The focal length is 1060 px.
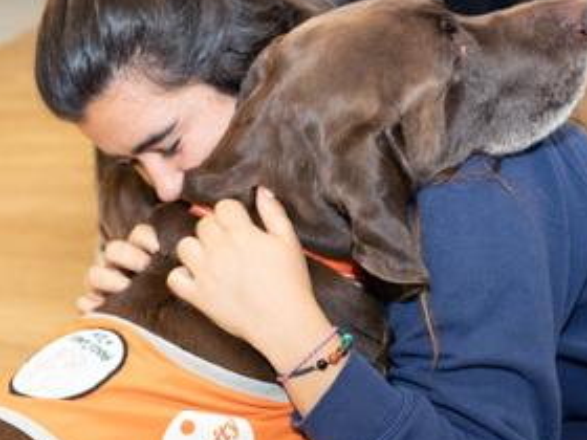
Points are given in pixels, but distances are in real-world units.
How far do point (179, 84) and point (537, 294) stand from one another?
58 centimetres

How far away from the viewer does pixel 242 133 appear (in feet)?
3.98

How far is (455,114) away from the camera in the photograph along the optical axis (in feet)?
4.07

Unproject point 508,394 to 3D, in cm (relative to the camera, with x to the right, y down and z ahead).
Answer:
(22, 18, 111)

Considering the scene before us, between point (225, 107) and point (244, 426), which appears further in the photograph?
point (225, 107)

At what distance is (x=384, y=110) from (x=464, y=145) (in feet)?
0.39

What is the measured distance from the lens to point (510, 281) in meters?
1.09

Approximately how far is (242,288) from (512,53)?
1.43ft

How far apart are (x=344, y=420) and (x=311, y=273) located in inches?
8.3

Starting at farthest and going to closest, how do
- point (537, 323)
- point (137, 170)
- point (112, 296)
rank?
point (137, 170)
point (112, 296)
point (537, 323)

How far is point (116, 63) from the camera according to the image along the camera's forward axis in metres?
1.40

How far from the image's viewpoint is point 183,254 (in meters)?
1.19

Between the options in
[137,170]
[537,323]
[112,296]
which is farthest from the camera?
[137,170]

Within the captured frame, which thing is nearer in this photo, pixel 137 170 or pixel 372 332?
pixel 372 332

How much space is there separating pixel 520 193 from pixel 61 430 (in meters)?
0.56

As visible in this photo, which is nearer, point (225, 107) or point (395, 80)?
point (395, 80)

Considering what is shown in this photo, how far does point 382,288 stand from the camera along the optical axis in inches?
48.8

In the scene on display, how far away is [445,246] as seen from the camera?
1125 mm

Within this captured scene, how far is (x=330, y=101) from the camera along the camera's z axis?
1171 millimetres

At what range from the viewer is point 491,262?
1.10 meters

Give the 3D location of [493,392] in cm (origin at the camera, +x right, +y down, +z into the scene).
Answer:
(20, 18, 111)

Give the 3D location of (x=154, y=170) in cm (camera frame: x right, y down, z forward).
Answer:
(-19, -7, 143)
